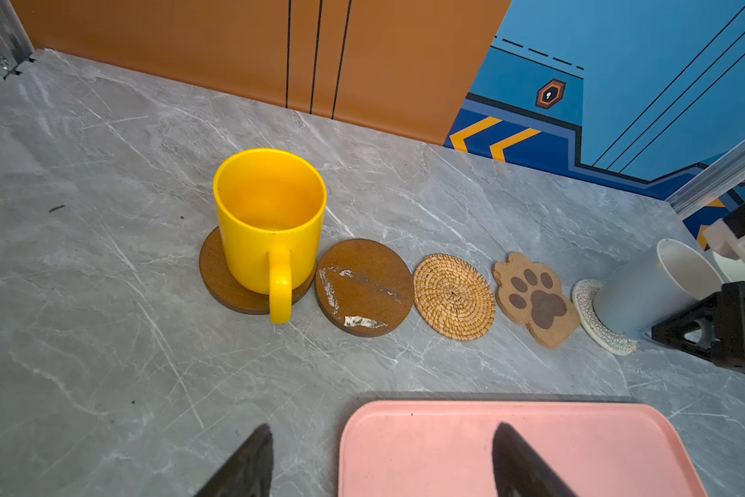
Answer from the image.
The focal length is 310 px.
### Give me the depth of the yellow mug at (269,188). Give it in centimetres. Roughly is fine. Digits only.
27

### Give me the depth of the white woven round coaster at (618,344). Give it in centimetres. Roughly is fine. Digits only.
40

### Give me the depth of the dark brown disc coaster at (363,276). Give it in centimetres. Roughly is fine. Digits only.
33

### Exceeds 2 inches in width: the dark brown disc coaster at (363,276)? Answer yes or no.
yes

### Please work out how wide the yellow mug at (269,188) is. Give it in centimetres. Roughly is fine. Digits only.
8

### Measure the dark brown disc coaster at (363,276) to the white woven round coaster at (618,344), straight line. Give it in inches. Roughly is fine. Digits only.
14

